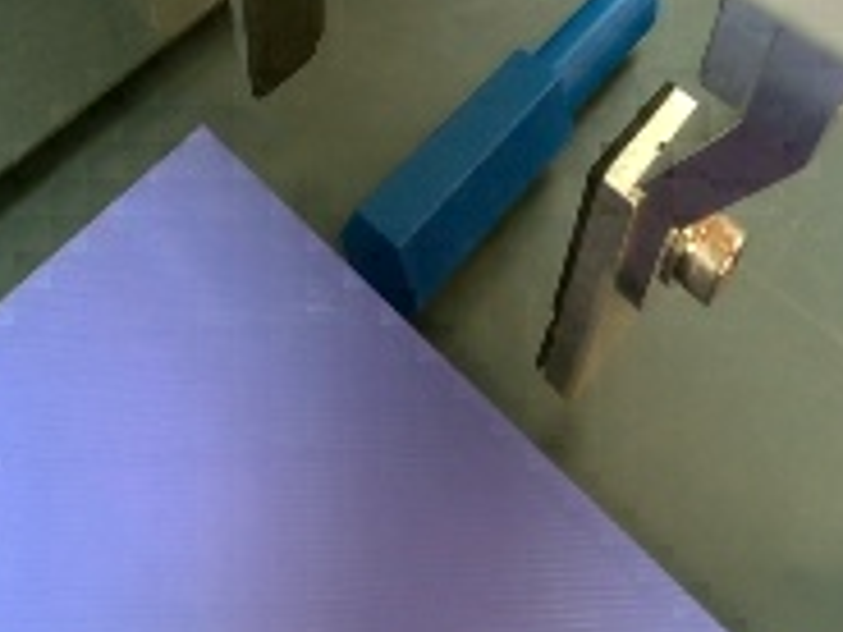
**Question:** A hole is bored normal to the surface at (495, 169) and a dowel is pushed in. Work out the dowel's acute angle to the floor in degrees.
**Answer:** 27°

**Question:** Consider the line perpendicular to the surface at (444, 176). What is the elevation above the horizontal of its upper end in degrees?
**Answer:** 88°

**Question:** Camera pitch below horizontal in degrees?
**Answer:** 52°

